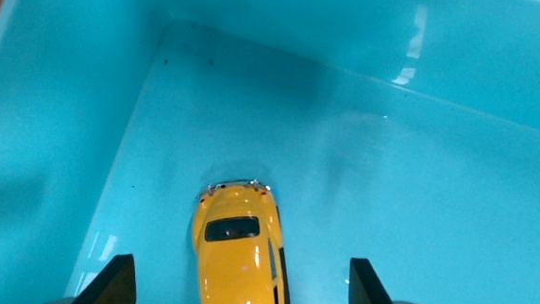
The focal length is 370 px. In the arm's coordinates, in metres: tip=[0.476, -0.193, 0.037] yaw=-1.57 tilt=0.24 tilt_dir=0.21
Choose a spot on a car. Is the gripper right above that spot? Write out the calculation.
Car: at (242, 277)
Where the gripper would land: (246, 263)
Gap right in the picture ~ -0.002 m
Gap up in the picture ~ -0.006 m
Picture right, in the arm's axes = (cos(yaw), sin(yaw)) = (cos(-1.57), sin(-1.57)) = (0.001, -1.000)
Picture up, in the arm's axes = (-sin(yaw), cos(yaw)) = (1.000, 0.001)
Move = gap right * picture right + gap up * picture up = -0.002 * (0.001, -1.000) + (-0.006) * (1.000, 0.001) = (-0.006, 0.002) m
New position = tip + move = (0.476, -0.193) + (-0.006, 0.002) = (0.470, -0.191) m
Length of the move = sqrt((-0.006)**2 + 0.002**2) = 0.006 m
Lined up (within 0.02 m)? 0.006 < 0.02, so yes
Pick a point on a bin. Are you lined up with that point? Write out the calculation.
Bin: at (362, 8)
Where the gripper would land: (246, 263)
Gap right in the picture ~ 0.055 m
Gap up in the picture ~ 0.113 m
Picture right, in the arm's axes = (cos(yaw), sin(yaw)) = (cos(-1.57), sin(-1.57)) = (0.001, -1.000)
Picture up, in the arm's axes = (-sin(yaw), cos(yaw)) = (1.000, 0.001)
Move = gap right * picture right + gap up * picture up = 0.055 * (0.001, -1.000) + 0.113 * (1.000, 0.001) = (0.113, -0.055) m
New position = tip + move = (0.476, -0.193) + (0.113, -0.055) = (0.589, -0.248) m
Length of the move = sqrt(0.113**2 + (-0.055)**2) = 0.126 m
Lined up (within 0.02 m)? 0.126 >= 0.02, so no
